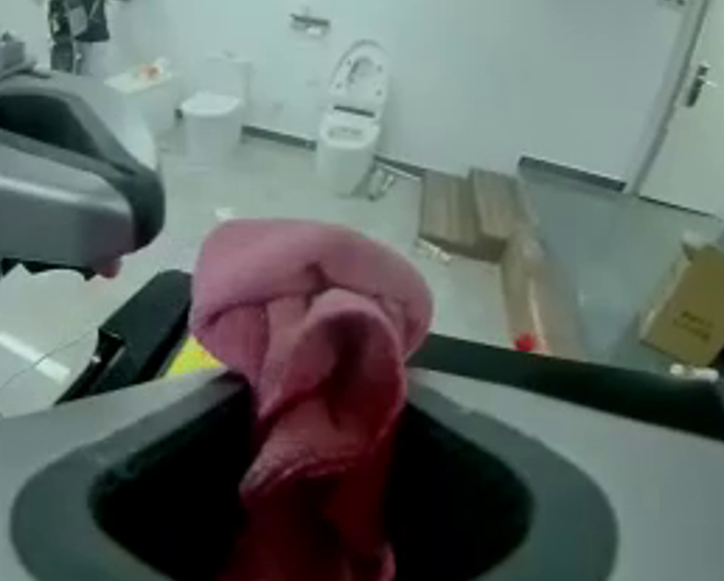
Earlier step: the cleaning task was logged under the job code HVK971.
Can you tell me which is farther away, the crumpled pink cloth located at x=318, y=282 or the surface at x=512, y=279?
The surface at x=512, y=279.
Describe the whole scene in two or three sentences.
A crumpled pink cloth is in the foreground, at the dark opening of a grey gripper, with another grey robot part at the left. Behind it is a pale room with white toilets along the wall, some brown wooden-looking steps or boxes, and a cardboard box near a door on the right.
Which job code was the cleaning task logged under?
Job code HVK971
the depth at the surface at x=593, y=169? A rough figure will do.
10 feet.
Looking at this photo, what's the depth of the surface at x=526, y=211? A rough figure will do.
9 feet.
Range to the surface at x=360, y=220? A rough figure will do.
9 feet.
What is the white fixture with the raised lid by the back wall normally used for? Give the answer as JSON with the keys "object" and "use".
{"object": "toilet", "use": "disposing of human waste by flushing it away"}
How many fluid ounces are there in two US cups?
Two US cups equal 16 US fluid ounces.
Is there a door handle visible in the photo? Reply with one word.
Yes
